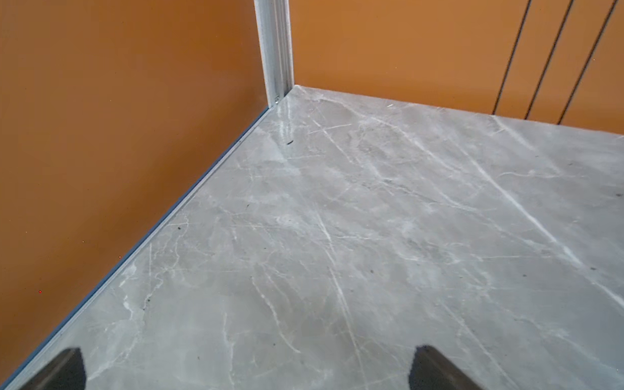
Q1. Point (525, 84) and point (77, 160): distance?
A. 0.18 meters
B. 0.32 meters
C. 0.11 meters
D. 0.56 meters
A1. D

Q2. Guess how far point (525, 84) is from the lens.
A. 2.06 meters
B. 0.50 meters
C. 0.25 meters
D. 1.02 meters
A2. B

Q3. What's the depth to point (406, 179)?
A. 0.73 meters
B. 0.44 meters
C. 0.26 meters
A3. B

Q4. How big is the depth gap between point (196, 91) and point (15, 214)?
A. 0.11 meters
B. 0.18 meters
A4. B

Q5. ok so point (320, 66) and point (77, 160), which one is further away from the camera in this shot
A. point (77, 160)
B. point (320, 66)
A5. B

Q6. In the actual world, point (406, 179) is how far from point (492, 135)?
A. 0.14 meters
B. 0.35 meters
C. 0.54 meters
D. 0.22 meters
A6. A

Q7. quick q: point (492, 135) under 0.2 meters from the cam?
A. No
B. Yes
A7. A

